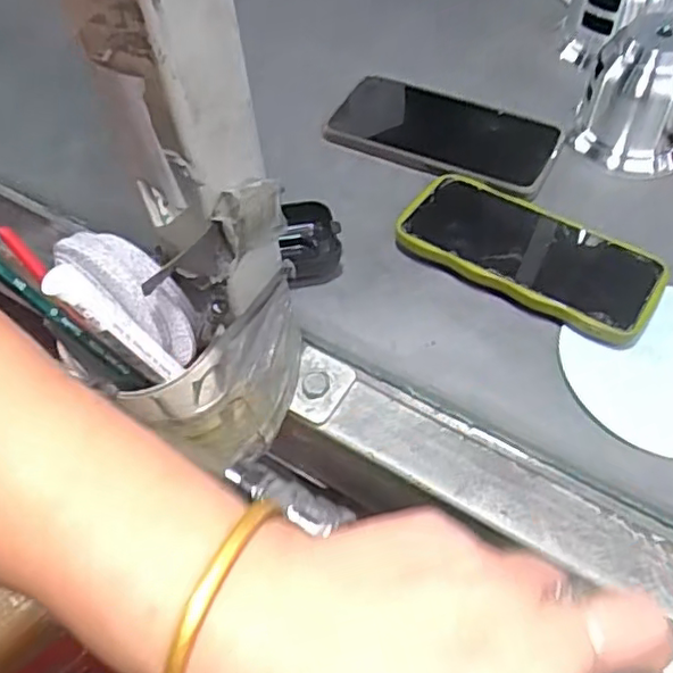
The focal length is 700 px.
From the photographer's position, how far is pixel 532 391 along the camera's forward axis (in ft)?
1.32

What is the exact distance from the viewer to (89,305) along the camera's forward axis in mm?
281

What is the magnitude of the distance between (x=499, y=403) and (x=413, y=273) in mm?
104

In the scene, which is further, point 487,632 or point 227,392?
point 227,392

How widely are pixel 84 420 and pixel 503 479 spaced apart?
0.23m

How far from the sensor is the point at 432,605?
17.9 centimetres

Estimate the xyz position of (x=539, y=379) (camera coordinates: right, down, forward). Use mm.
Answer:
(118, 25, 406)

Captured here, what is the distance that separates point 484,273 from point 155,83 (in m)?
0.25

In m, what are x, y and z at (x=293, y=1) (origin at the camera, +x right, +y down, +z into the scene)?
(-0.043, -0.334, 0.699)

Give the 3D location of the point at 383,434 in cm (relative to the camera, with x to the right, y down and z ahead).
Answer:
(2.6, 5.3, 38.0)

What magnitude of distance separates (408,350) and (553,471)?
10.6 cm

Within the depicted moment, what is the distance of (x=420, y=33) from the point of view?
703mm

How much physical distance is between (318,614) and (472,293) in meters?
0.29

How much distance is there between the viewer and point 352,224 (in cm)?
47.6

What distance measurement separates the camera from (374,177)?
50.4cm

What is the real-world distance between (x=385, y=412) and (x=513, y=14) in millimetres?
439

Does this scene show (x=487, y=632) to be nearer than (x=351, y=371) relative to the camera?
Yes

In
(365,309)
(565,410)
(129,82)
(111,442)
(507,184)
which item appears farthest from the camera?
(507,184)

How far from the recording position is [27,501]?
0.18 metres

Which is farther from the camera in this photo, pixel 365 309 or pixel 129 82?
pixel 365 309

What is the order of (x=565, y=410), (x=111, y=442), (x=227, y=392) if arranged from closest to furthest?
(x=111, y=442) → (x=227, y=392) → (x=565, y=410)

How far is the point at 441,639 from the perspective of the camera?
173 mm

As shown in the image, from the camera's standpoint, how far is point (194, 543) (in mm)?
180
